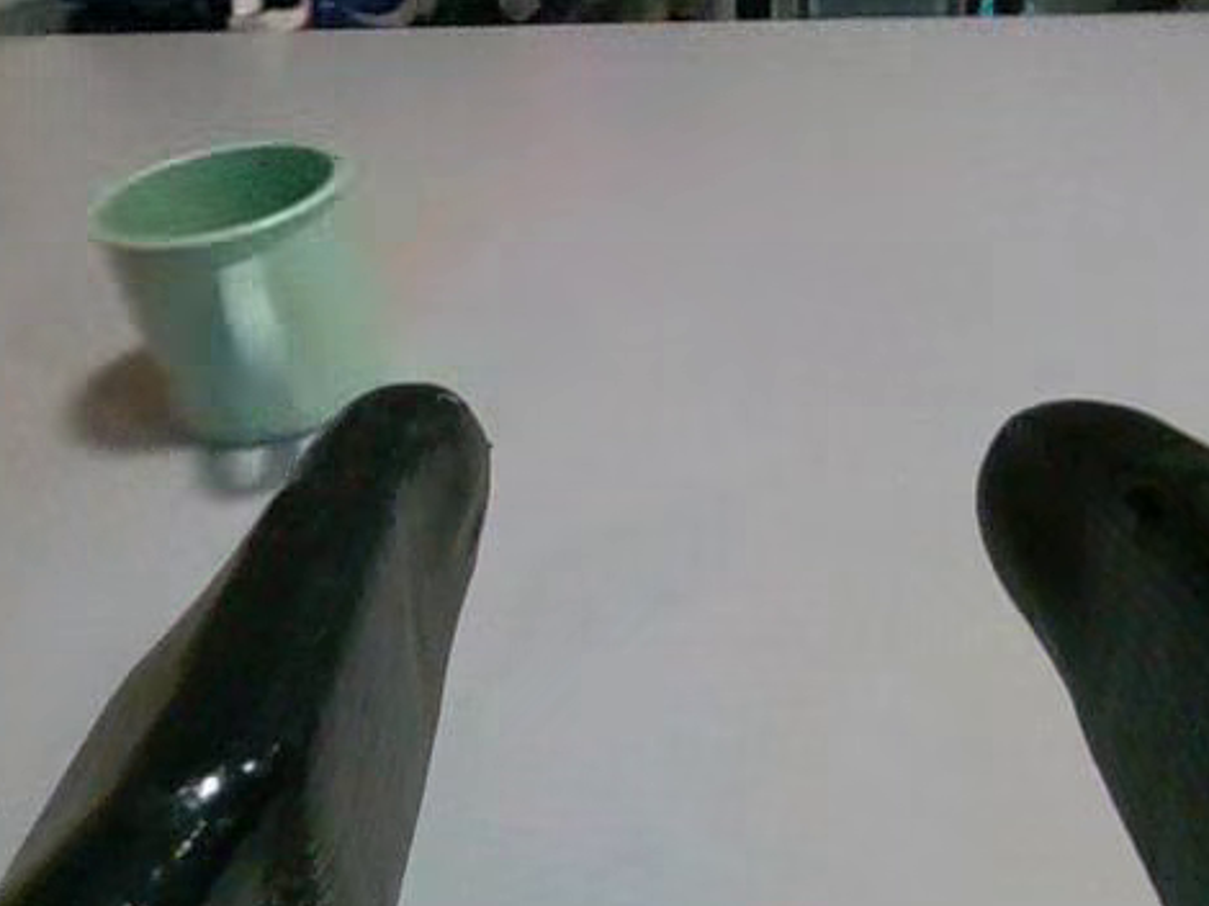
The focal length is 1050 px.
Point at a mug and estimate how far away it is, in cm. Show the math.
Pixel: (248, 294)
Edges: (134, 320), (362, 267)
Span in pixels = √((362 - 134)² + (320 - 267)²) = 234 px
Physical span ≈ 6.9 cm
Depth = focal length · physical span / span in pixels = 1050 · 6.9 / 234 = 31.0 cm
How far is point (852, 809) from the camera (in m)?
0.206
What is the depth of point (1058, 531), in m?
0.091
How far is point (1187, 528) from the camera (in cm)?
7.3
